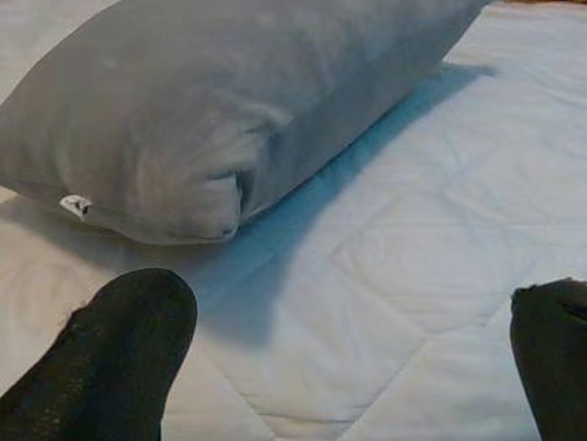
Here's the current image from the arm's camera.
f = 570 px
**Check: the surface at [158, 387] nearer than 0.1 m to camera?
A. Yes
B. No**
A. Yes

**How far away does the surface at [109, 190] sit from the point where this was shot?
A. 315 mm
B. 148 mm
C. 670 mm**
A. 315 mm

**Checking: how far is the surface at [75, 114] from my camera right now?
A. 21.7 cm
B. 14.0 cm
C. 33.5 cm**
C. 33.5 cm

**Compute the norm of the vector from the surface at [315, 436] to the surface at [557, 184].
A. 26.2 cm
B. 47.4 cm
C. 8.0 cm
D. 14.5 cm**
A. 26.2 cm

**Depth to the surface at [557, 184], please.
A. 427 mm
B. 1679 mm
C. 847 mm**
A. 427 mm

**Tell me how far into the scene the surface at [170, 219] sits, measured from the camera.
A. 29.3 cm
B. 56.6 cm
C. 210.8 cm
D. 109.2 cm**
A. 29.3 cm

